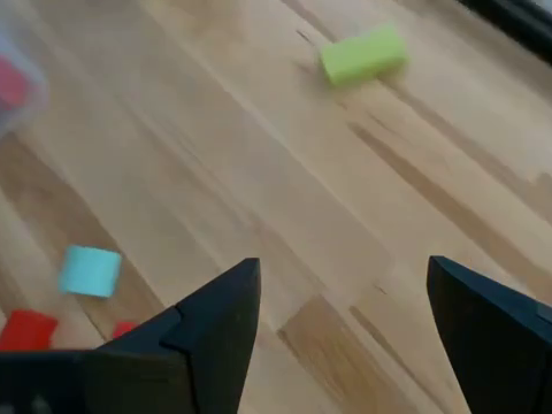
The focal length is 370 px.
If objects in the photo were listed from top to bottom, which of the yellow-green bar or the teal cube at x=90, y=273 would come earlier? the yellow-green bar
If a crop mistakenly cut the yellow-green bar out of the photo, which half was kept, left or right? left
If the camera image were flipped horizontally, on which side of the yellow-green bar would the teal cube at x=90, y=273 appear, left or right? right
From which side should air be blown at the teal cube at x=90, y=273 to move it away from the photo's middle, right or left? right
